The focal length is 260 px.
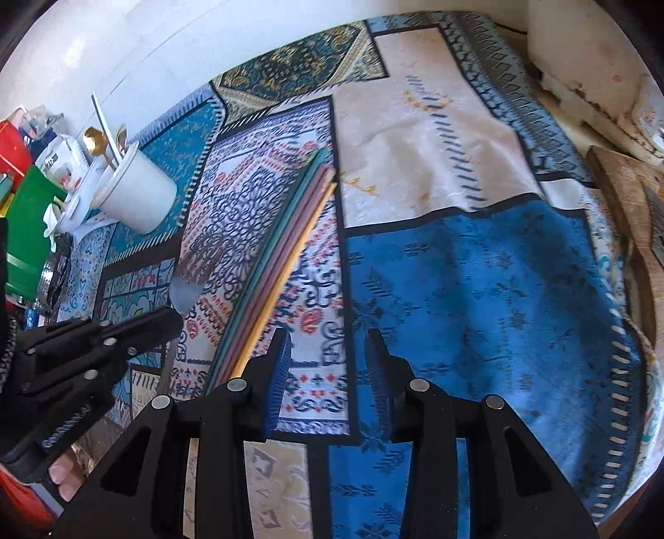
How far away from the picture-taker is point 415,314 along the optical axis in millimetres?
143

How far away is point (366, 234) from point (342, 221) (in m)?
0.020

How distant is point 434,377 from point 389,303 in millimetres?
52

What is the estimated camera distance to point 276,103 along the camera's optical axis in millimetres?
287

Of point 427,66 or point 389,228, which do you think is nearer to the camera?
point 389,228

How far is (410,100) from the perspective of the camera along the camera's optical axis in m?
0.209

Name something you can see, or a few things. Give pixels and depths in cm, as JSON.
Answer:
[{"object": "fork", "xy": [189, 286], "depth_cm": 21.3}, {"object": "patterned cloth", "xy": [477, 290], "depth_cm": 13.1}]

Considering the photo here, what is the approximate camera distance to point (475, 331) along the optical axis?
0.125 m

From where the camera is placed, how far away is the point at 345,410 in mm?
137

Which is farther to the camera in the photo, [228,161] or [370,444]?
[228,161]

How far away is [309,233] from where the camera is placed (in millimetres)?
183

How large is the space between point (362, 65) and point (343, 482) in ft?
1.400

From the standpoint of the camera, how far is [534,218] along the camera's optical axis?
0.123 metres

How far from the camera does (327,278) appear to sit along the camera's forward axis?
17.1 centimetres

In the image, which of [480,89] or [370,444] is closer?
[370,444]

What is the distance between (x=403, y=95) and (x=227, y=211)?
22.2cm

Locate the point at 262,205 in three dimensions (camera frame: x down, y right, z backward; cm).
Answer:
(-6.1, -5.6, -21.8)

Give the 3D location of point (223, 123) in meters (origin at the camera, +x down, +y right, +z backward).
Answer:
(-0.227, -0.153, -0.316)
